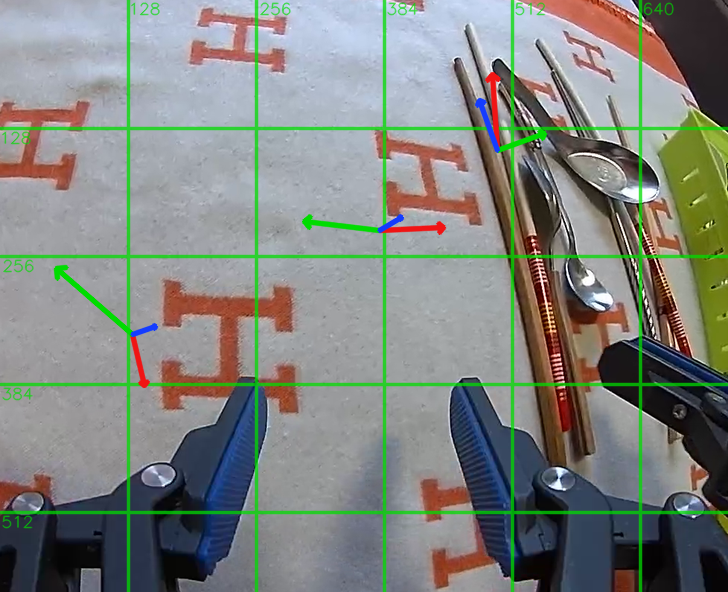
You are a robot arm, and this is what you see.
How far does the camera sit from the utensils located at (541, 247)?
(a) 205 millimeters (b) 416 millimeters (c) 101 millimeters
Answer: a
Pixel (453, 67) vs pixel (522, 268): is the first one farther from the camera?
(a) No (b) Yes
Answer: b
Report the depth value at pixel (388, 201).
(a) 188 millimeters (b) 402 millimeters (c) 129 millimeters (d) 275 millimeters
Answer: a
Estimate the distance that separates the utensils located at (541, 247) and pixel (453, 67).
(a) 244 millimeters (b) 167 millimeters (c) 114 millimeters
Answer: c
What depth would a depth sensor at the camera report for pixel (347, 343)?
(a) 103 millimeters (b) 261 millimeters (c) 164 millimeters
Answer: c
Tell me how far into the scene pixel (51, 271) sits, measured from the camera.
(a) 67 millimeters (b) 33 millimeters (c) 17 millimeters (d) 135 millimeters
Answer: d
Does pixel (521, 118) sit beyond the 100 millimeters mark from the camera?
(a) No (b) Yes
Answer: b
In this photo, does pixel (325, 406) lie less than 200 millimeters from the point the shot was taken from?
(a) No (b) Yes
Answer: b
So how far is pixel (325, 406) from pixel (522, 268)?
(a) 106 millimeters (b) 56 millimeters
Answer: a
